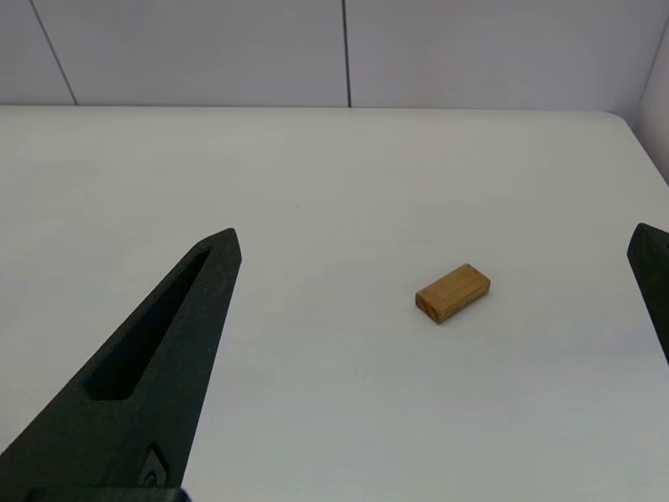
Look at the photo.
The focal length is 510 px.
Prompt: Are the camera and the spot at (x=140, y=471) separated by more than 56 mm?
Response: yes

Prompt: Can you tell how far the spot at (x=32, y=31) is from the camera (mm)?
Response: The camera is 739 mm from the spot at (x=32, y=31).

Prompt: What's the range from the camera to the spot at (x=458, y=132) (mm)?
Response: Looks like 679 mm.

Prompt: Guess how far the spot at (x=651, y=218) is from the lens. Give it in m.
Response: Depth: 0.50 m.

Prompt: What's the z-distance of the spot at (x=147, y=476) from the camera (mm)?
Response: Approximately 78 mm.

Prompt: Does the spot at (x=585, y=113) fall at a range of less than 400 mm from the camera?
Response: no

